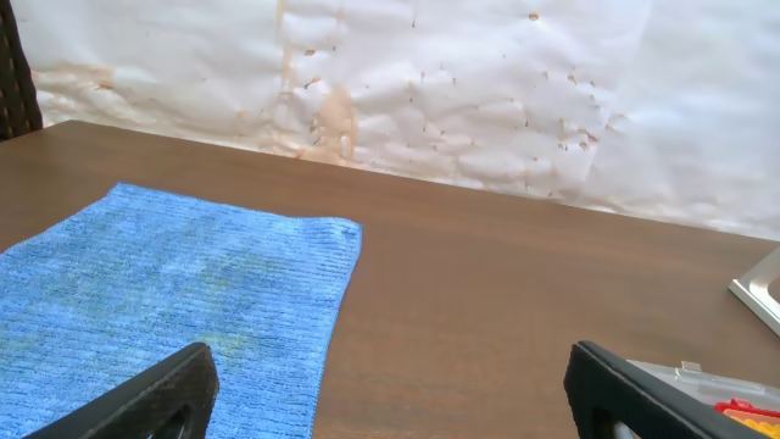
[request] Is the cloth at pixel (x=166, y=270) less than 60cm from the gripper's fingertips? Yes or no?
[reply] Yes
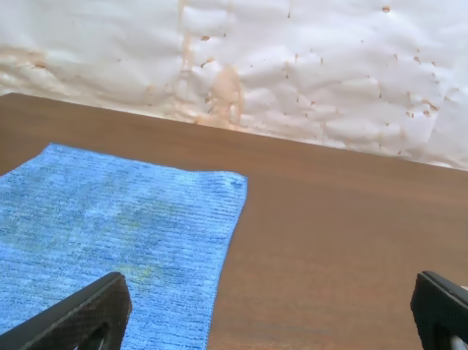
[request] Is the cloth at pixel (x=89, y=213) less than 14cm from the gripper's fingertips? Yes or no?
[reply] No
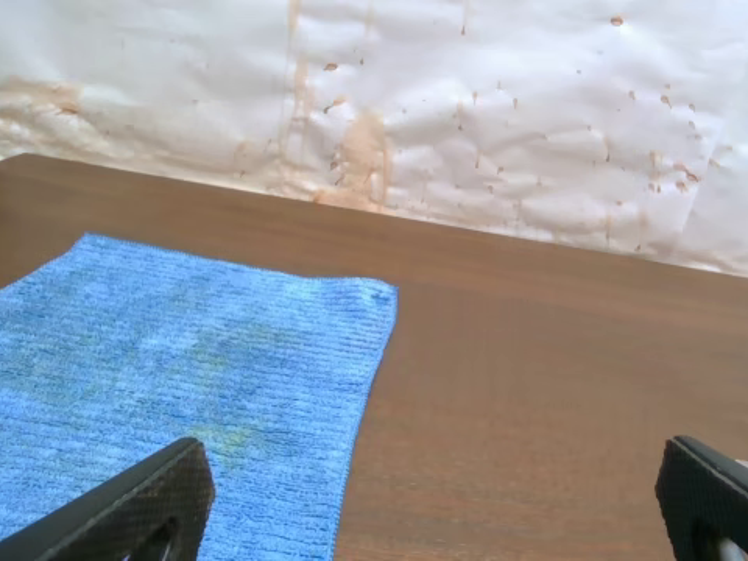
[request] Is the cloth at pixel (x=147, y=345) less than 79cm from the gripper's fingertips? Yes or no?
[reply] Yes
